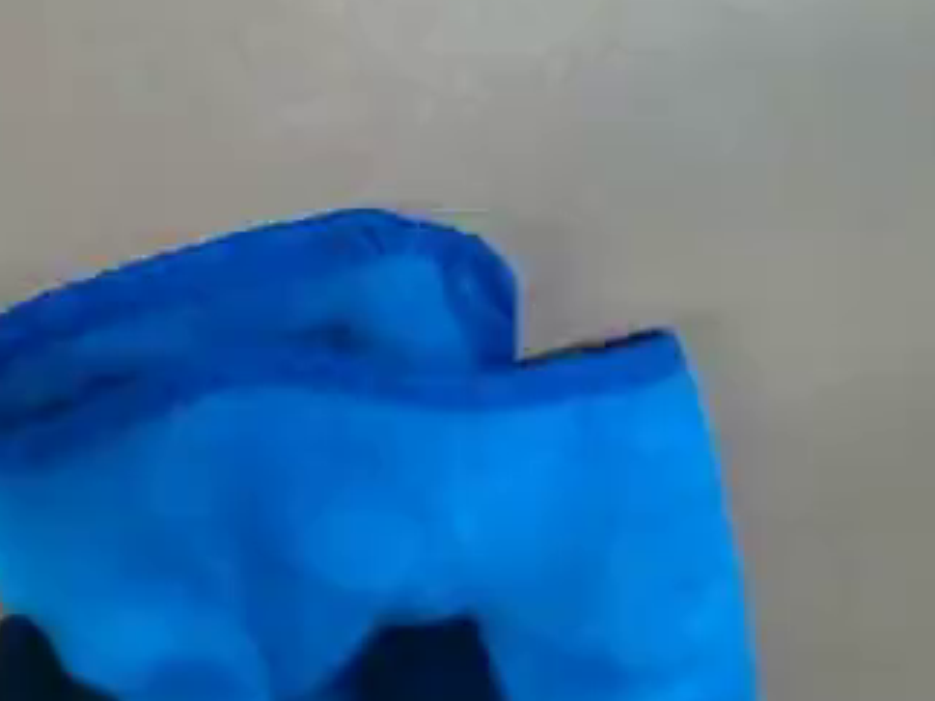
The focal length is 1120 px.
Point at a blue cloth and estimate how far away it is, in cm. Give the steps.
Pixel: (250, 447)
Opposite edges: (71, 666), (724, 521)
Span in pixels = sqrt((724 - 71)^2 + (666 - 521)^2) = 669 px
Actual span ≈ 8.5 cm
Distance = focal length * actual span / span in pixels = 1120 * 8.5 / 669 = 14.2 cm
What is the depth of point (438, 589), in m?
0.135
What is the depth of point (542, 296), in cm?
16.9
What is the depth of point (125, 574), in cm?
12.8
